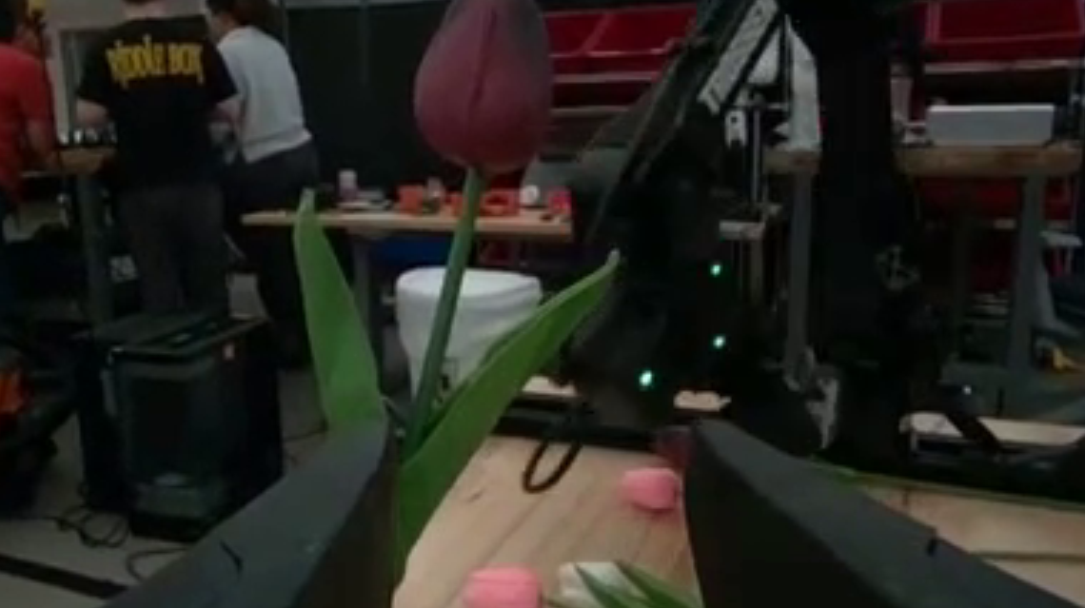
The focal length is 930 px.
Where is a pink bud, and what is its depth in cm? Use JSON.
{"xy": [503, 595], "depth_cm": 54.0}
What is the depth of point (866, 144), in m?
0.65
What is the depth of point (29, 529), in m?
2.49
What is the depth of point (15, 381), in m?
2.71
